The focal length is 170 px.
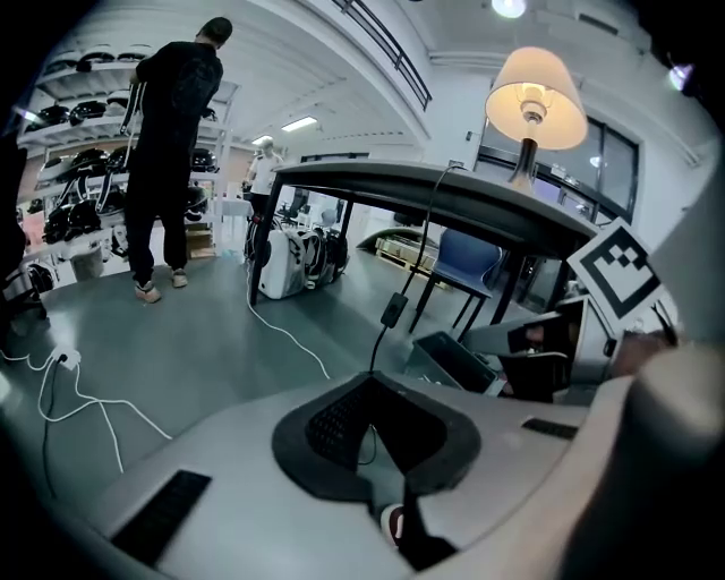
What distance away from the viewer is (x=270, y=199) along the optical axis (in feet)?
2.25

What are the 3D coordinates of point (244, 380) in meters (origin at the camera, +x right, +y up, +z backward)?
(-0.441, -0.334, -0.512)

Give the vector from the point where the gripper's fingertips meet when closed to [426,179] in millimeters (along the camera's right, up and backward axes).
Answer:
(116, 274, -190)

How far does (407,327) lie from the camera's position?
1.09 meters

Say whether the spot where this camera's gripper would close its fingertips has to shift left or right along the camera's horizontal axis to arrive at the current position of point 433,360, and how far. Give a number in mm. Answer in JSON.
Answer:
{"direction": "right", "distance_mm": 191}

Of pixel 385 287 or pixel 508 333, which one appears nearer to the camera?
pixel 508 333

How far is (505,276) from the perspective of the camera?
2.65m

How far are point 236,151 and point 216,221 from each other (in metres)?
4.63

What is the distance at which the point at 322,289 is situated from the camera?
127.0 centimetres

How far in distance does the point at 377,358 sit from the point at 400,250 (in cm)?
186.7

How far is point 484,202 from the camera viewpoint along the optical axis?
0.25 metres

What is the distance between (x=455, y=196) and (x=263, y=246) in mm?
845

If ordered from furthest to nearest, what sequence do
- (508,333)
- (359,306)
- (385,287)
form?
(385,287) > (359,306) > (508,333)

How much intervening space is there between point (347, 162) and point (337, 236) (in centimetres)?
101.7

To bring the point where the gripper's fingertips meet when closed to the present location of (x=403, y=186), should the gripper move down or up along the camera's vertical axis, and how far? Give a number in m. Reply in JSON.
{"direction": "up", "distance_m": 0.288}

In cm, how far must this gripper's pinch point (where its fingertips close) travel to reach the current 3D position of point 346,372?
64.3

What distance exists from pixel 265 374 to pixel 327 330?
38.6cm

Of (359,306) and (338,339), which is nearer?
(338,339)

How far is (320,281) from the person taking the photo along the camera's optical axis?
122.1 cm

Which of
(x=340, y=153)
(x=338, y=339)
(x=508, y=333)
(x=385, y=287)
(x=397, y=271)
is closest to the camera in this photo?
(x=508, y=333)

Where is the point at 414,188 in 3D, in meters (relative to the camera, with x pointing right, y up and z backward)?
(0.109, 0.223, -0.341)

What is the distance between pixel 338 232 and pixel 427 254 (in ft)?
4.37

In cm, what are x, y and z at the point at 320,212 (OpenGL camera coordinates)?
(-119.9, 206.7, -432.7)

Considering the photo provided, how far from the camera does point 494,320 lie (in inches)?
28.00

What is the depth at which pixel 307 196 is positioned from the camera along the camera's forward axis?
190.10 inches

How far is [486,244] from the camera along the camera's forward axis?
40.52 inches
